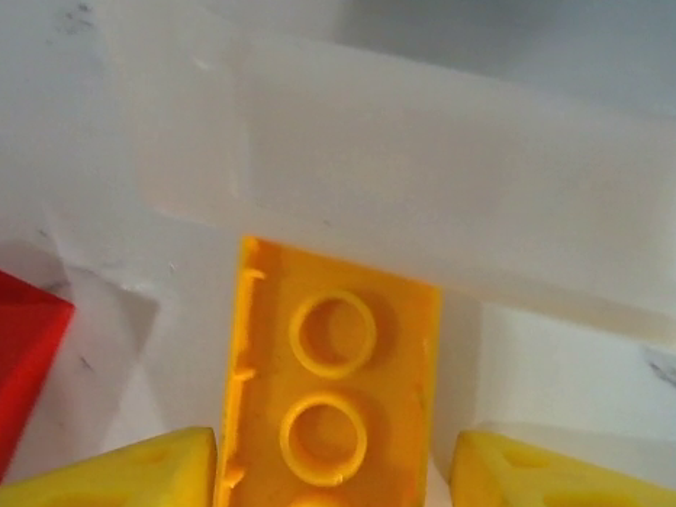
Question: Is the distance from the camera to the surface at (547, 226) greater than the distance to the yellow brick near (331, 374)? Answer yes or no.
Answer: no

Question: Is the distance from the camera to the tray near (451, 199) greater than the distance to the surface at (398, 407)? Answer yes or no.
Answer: no

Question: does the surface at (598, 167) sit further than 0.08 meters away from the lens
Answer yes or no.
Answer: no

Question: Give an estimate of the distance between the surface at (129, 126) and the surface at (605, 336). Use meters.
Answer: 0.093 meters

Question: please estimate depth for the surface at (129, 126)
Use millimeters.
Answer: 109 millimeters

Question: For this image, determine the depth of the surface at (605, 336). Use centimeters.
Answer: 9.4 centimeters

